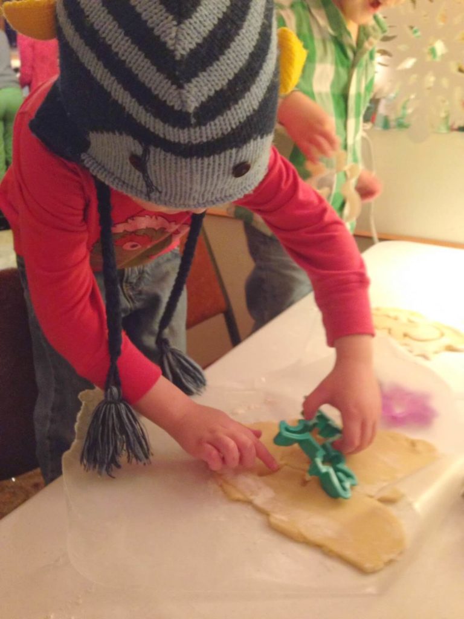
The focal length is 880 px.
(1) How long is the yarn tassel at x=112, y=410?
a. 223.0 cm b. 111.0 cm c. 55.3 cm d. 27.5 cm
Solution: d
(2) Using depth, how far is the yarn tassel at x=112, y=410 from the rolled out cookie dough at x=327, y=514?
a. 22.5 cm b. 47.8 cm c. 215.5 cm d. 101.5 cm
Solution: a
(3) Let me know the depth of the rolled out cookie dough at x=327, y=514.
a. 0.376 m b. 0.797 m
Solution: b
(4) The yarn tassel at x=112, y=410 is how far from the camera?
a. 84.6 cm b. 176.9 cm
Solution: a
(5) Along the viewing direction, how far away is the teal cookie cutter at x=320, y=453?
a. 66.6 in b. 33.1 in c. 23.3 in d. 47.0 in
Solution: b
